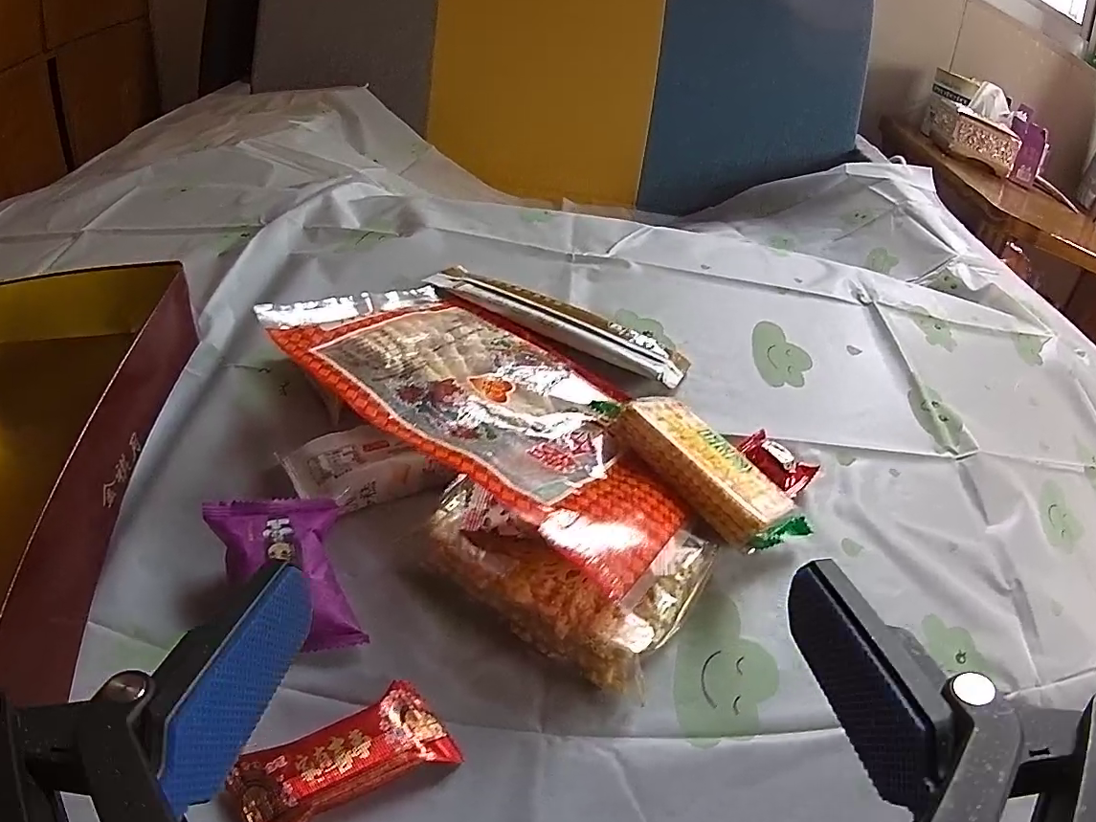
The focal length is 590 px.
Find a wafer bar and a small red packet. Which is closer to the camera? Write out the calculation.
Wafer bar: pixel (703, 473), depth ≈ 25.0 cm
Small red packet: pixel (342, 764), depth ≈ 15.4 cm
Compare the depths: 15.4 < 25.0
Closer: small red packet
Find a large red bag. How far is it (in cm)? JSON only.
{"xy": [466, 411], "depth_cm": 25.8}
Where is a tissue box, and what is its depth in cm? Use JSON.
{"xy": [979, 128], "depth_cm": 84.5}
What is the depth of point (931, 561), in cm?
25.7
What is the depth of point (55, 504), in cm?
16.7
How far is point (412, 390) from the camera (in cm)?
25.9
